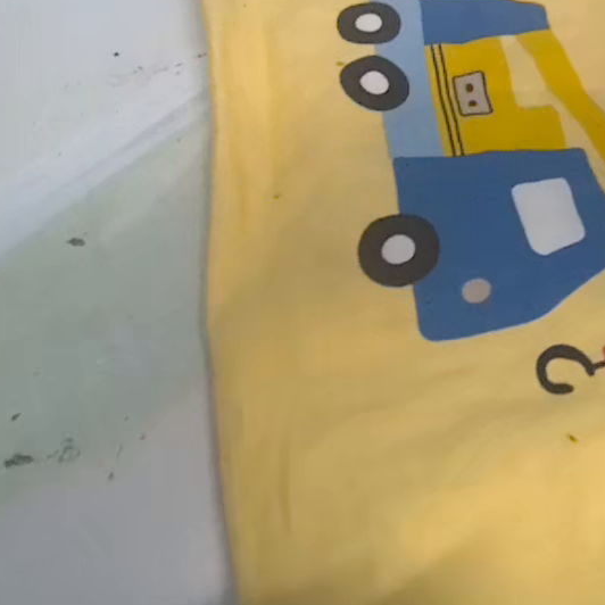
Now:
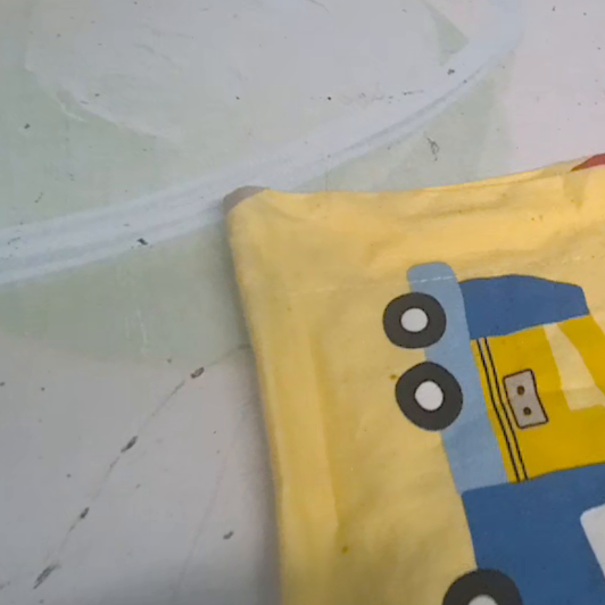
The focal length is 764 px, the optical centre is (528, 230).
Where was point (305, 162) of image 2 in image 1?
[56, 183]
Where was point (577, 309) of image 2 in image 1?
moved
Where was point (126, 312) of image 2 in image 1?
out of view
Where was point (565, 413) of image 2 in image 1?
moved
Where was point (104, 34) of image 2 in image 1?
out of view
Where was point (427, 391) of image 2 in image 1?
moved
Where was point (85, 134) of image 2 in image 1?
out of view
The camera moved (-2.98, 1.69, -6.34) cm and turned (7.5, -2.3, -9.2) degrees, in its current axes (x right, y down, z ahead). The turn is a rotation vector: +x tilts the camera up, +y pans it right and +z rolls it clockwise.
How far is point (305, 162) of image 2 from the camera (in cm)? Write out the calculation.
Same point in image 1: (56, 183)
Lens distortion: small
With the camera's turn undone = (56, 183) rotated by (-7.5, 2.3, 9.2) degrees = (105, 212)
Shift in x = 105 − 305 = -200 px
Pixels from centre = 105 − 528 = -423 px
Depth = (focal length × move right − pixels from centre × move ahead) / shift = (764 × (-2.98) − (-423) × (-6.34)) / (-200) = (-2276.72 − 2681.82) / (-200) = -4958.54 / (-200) = 24.8 cm
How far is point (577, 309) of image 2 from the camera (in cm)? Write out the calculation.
Same point in image 1: it moved, so can't triangulate
Depth ≈ 22.1 cm
